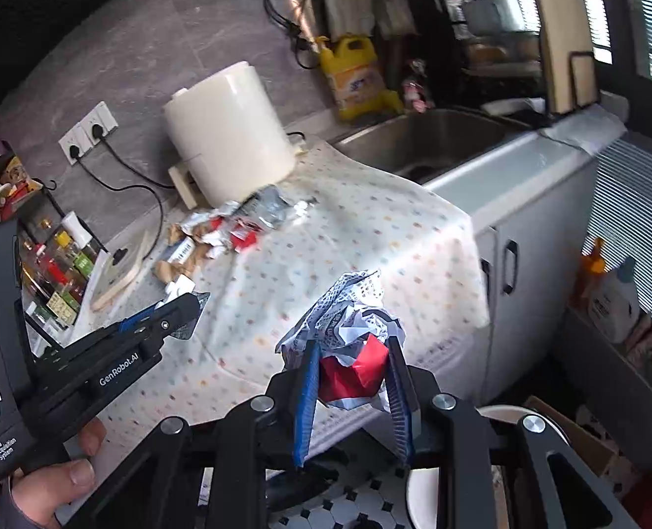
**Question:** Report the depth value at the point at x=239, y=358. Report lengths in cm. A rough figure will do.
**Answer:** 31cm from the camera.

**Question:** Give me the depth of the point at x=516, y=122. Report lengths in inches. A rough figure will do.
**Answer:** About 17in from the camera.

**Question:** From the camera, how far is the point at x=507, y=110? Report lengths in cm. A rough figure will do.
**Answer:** 40cm or so.

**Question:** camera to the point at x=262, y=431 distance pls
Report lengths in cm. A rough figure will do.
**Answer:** The depth is 7cm.

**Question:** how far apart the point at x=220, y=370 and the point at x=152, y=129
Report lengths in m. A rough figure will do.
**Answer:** Roughly 0.65m.

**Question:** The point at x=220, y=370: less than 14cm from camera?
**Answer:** no

